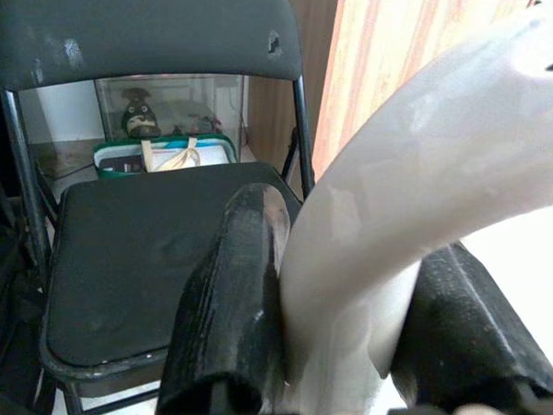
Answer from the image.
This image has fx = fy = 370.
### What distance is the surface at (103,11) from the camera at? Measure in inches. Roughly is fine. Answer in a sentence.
Its depth is about 20 inches.

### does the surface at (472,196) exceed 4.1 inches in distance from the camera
No.

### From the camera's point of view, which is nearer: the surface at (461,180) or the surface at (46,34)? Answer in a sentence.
Pretty sure it's the surface at (461,180).

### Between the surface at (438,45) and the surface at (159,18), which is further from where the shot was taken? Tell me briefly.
The surface at (438,45).

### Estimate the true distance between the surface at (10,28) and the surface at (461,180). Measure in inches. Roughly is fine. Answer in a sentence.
I get 24 inches.

